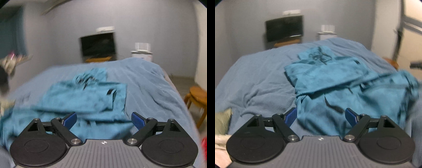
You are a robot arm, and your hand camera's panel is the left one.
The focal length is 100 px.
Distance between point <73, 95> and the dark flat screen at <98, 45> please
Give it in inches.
60.0 inches
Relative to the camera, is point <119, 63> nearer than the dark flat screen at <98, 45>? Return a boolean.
true
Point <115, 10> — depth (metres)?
1.525 metres
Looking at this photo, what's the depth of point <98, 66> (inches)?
43.5 inches
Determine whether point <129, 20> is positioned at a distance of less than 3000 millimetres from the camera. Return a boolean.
true
